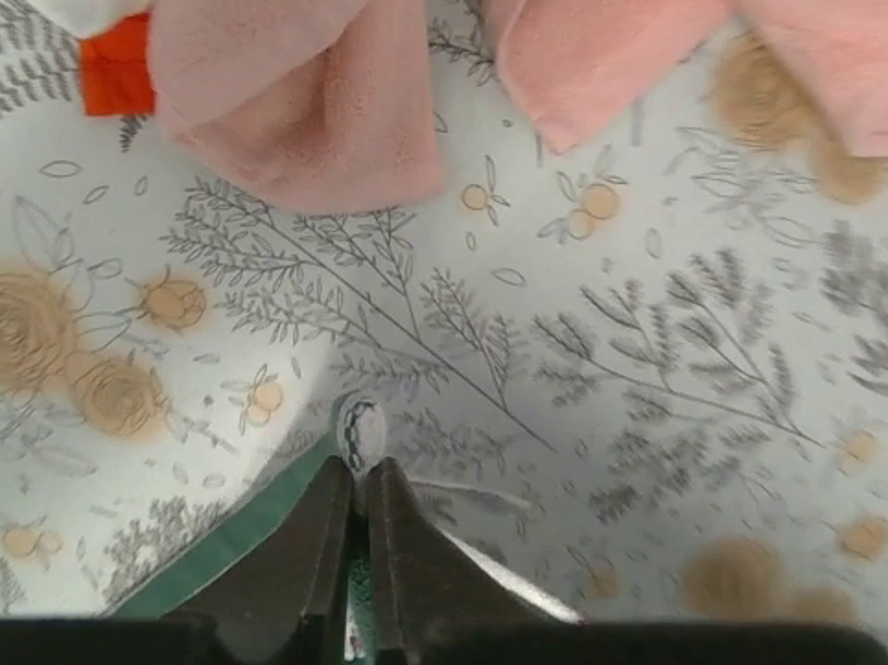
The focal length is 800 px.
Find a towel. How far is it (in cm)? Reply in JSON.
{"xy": [286, 34], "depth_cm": 19.9}
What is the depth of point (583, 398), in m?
0.283
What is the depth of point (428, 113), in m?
0.249
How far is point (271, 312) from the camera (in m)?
0.269
